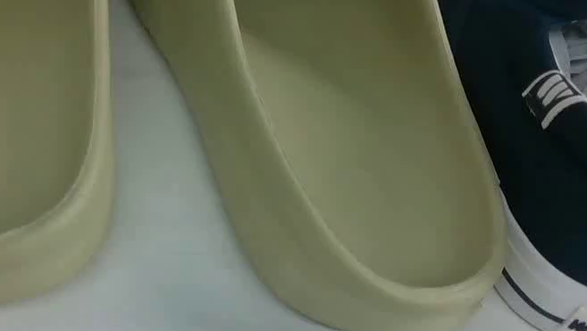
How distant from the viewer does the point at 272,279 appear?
0.778 feet

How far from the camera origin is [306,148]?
274mm

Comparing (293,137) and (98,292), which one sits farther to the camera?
(293,137)

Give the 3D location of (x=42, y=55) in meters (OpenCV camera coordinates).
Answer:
(-0.083, -0.037, 0.269)

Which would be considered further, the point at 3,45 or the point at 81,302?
the point at 3,45

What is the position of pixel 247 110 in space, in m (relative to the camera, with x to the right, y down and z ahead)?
(-0.014, -0.016, 0.243)

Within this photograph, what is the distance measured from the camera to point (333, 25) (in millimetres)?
312

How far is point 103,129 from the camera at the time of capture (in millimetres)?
233

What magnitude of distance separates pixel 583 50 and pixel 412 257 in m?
0.119

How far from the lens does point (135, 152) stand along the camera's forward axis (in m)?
0.272

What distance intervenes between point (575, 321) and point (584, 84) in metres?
0.094

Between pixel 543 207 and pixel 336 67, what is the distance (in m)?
0.093

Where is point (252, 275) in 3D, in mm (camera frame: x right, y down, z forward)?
(-13, 34, 248)

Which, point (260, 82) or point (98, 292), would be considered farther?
point (260, 82)

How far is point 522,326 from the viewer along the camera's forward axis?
0.272 m

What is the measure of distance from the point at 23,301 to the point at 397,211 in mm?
119

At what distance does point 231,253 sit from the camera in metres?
0.252

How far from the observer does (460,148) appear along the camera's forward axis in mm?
274

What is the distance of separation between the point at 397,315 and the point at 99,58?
12.0cm

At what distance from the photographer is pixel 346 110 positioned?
0.294 m

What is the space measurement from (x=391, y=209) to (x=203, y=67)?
7.7 cm
